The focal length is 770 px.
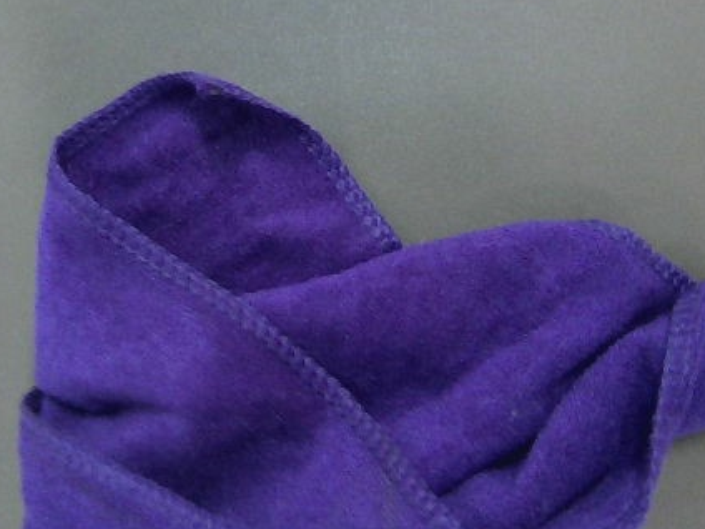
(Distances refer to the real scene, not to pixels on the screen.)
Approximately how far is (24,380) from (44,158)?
64 mm

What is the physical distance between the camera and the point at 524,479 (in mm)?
195

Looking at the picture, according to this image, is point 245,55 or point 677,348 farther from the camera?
point 245,55

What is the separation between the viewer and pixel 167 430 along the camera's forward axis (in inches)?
7.41

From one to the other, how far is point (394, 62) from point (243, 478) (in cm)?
12.0

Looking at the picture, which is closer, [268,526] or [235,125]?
[268,526]

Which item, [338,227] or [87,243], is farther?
[338,227]

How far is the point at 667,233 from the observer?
0.218 meters

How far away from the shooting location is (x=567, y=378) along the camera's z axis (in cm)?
20.2

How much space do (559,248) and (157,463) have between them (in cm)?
11.5

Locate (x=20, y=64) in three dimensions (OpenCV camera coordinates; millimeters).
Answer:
(-97, -59, 217)

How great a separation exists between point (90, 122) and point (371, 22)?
3.32 inches

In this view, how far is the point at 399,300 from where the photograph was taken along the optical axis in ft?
0.659

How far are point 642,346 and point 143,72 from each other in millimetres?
154

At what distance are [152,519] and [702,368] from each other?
141 millimetres

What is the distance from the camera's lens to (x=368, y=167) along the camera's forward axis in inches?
8.57

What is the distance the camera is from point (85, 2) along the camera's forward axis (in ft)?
0.713

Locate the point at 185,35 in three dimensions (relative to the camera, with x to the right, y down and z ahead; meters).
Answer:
(-0.048, -0.066, 0.218)

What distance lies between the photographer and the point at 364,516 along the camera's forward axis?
7.26 inches

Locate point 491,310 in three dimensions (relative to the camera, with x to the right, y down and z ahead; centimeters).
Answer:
(3.6, 1.2, 20.2)

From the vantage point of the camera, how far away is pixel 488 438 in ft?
0.650
